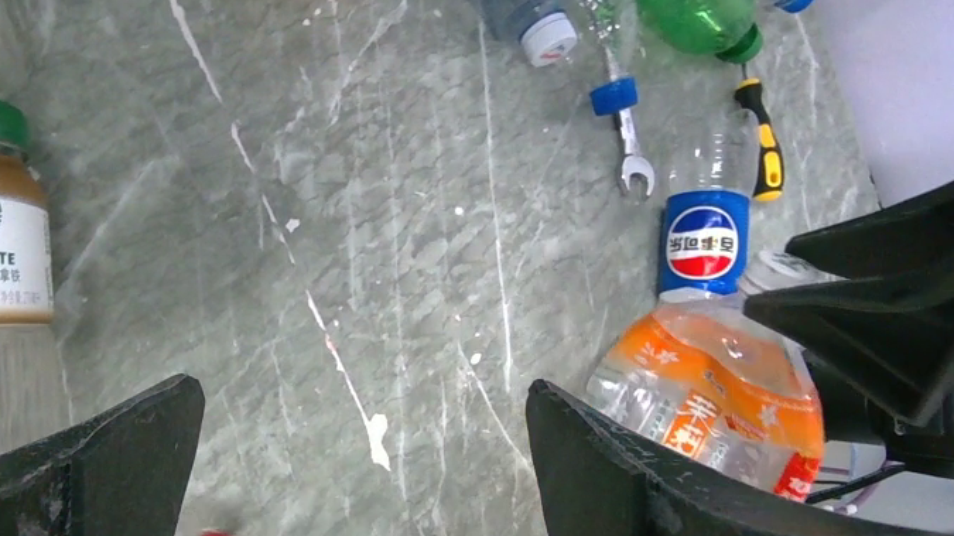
> If the gripper moved left, as seen from its wrist camera, would that carry it toward the blue cap at 615,95?
no
> Turn the image a quarter turn anticlockwise: which of the Pepsi-labelled bottle at 715,164 or the white cap at 549,38 is then nearer the left-hand edge?
the white cap
> Could a small leftward step, from the camera's view, help line the gripper up with the Pepsi-labelled bottle at 715,164?
no
> If the Pepsi-labelled bottle at 715,164 were slid straight toward the white cap at 549,38, would it move left or right across the image?
left
